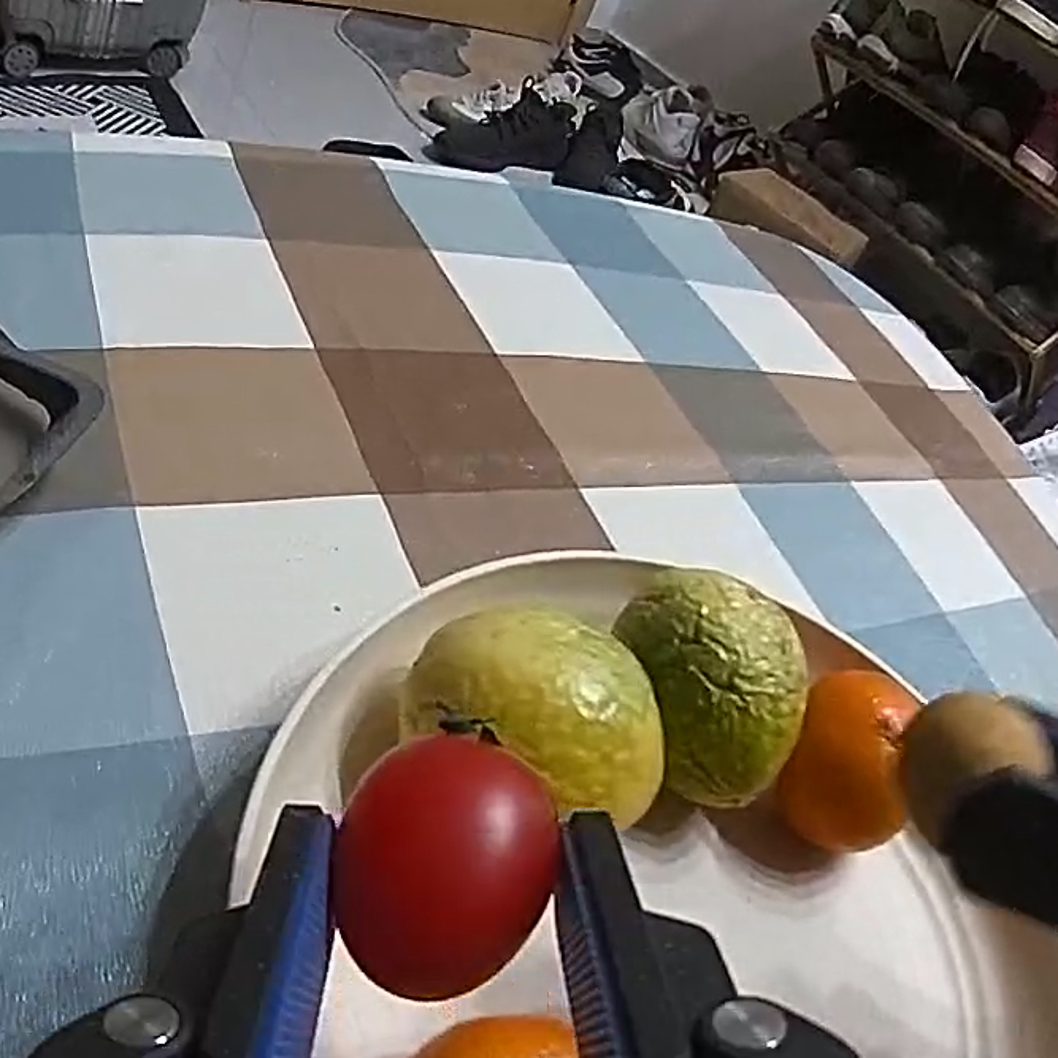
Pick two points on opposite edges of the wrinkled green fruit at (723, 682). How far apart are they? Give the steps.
True size ≈ 5.1 cm
Endpoints: (686, 570), (761, 796)
Size in the image = sqrt((761 - 686)^2 + (796 - 570)^2) = 238 px
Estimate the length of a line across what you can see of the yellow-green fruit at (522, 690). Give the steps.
True size ≈ 4.9 cm
Endpoints: (424, 644), (663, 757)
Size in the image = sqrt((663 - 424)^2 + (757 - 644)^2) = 264 px
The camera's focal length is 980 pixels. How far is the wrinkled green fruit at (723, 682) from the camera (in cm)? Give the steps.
Distance from the camera = focal length * true size / size in the image = 980 * 5.1 / 238 = 21.0 cm
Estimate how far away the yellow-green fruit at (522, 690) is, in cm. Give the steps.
Distance from the camera = focal length * true size / size in the image = 980 * 4.9 / 264 = 18.2 cm
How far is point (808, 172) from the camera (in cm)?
155.1
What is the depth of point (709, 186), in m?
1.624
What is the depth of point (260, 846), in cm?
15.8
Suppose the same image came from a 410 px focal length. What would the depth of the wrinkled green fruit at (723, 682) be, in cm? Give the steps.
Distance from the camera = focal length * true size / size in the image = 410 * 5.1 / 238 = 8.8 cm
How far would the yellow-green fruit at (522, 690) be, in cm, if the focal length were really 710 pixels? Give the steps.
Distance from the camera = focal length * true size / size in the image = 710 * 4.9 / 264 = 13.2 cm
